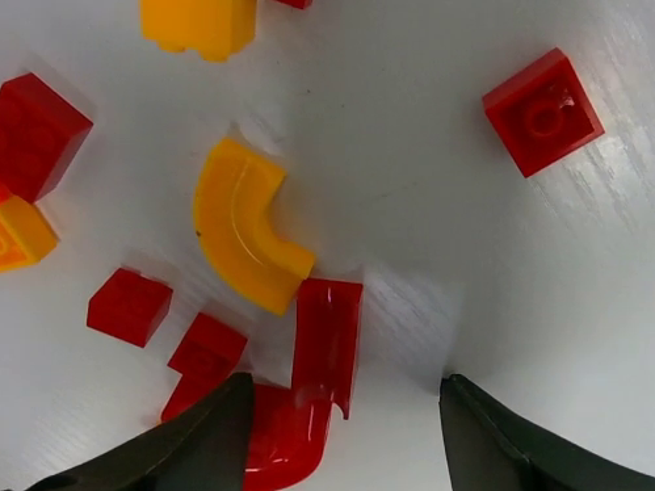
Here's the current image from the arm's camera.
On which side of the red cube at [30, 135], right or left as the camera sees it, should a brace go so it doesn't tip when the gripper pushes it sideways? left
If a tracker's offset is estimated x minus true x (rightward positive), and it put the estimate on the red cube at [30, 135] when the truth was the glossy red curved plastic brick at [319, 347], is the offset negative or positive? negative
